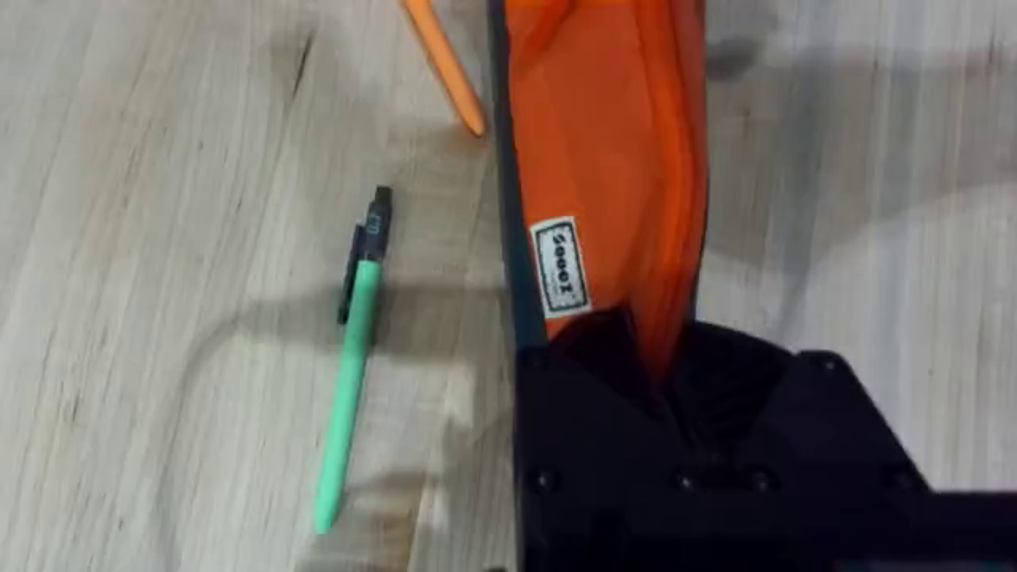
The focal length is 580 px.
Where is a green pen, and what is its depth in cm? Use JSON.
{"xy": [361, 285], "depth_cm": 24.6}
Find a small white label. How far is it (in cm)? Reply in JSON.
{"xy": [556, 239], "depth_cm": 20.6}
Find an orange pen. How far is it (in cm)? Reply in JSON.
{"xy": [456, 86], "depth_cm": 26.2}
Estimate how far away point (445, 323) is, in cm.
25.5
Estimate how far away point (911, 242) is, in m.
0.282
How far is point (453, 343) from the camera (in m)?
0.254
